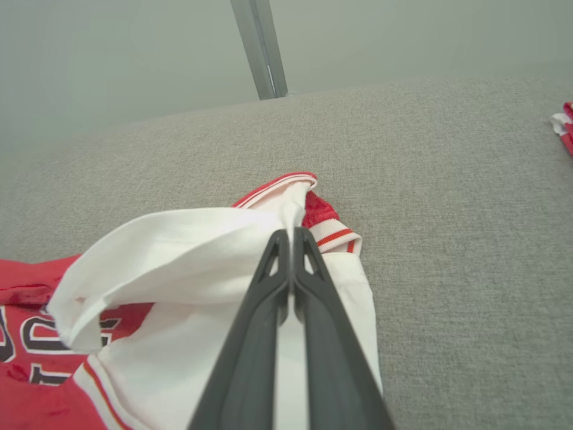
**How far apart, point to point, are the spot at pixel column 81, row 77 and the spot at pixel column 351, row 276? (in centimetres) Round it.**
I'd say 90 centimetres.

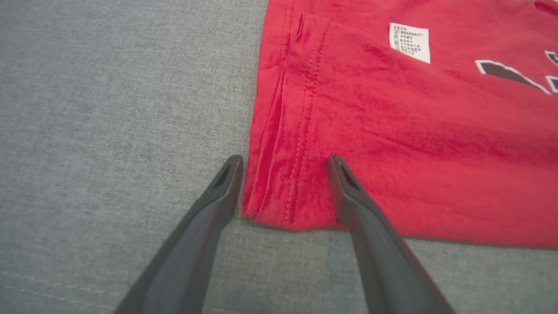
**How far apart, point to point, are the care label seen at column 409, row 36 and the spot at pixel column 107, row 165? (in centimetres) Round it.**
I'd say 19 centimetres.

